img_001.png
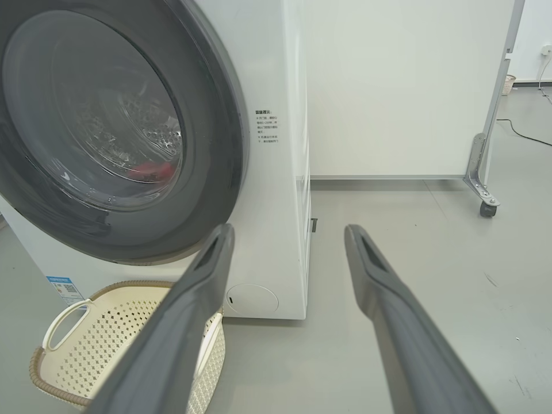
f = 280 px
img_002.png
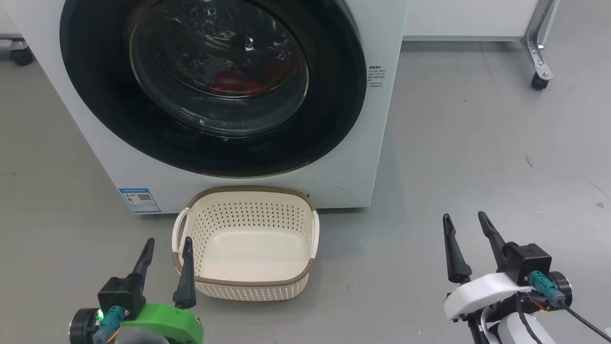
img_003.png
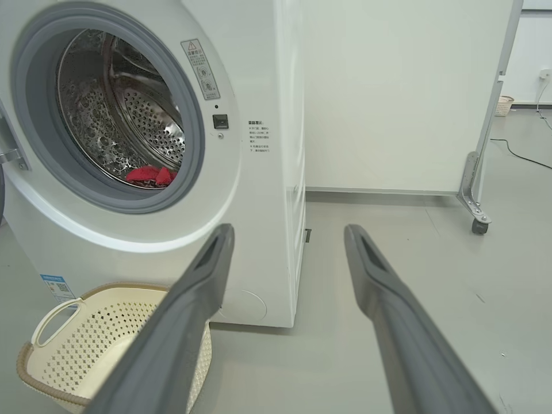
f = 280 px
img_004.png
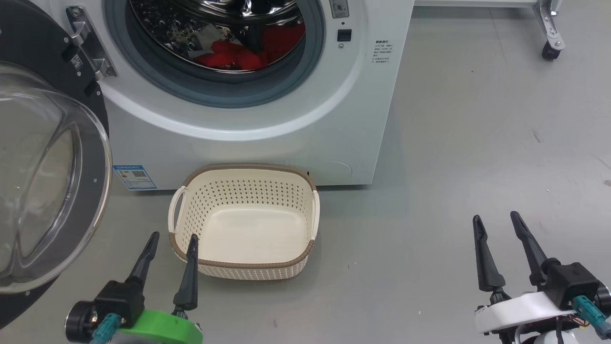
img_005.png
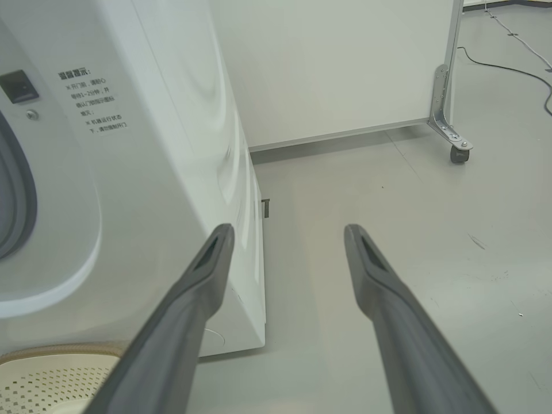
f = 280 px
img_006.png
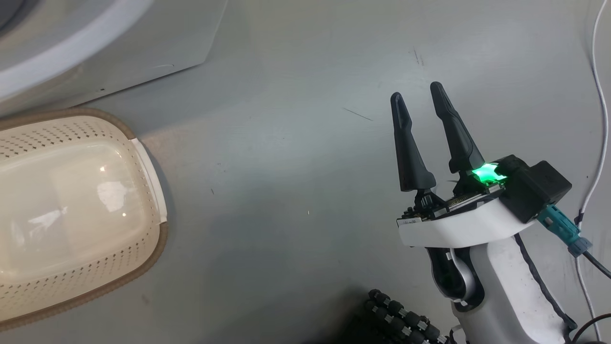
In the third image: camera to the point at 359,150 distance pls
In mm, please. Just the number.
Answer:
978
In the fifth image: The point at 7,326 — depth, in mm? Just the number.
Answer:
338
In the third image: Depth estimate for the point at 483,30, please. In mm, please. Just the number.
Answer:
779
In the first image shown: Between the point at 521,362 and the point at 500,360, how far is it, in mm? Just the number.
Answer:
35
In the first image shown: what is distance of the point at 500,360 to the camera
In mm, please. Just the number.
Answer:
472
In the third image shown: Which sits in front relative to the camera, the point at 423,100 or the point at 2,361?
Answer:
point at 2,361
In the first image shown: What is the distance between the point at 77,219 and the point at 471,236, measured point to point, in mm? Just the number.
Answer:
965
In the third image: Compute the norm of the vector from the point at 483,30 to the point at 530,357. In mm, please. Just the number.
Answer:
828
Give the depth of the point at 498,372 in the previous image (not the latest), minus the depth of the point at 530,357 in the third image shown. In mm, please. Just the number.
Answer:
-131
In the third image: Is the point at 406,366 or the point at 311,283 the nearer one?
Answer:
point at 406,366
